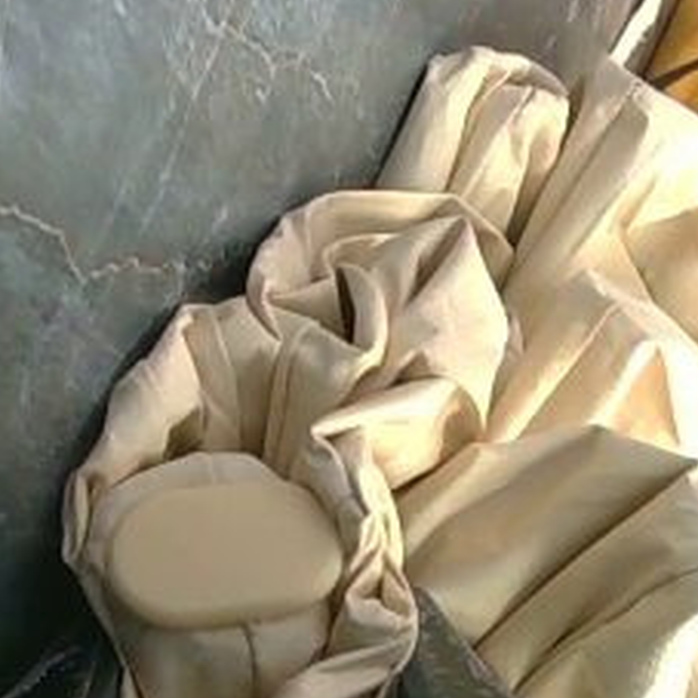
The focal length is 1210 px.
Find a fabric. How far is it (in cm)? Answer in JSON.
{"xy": [551, 364], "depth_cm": 16.4}
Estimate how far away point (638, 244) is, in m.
0.20
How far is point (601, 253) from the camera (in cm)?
19.5
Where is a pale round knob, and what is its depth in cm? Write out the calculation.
Pixel: (238, 555)
Edges: (108, 569), (337, 540)
Size in the image = √((337 - 108)² + (569 - 540)²) = 231 px
Real size ≈ 2.2 cm
Depth = focal length · real size / size in the image = 1210 · 2.2 / 231 = 11.5 cm
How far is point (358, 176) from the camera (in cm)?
17.3
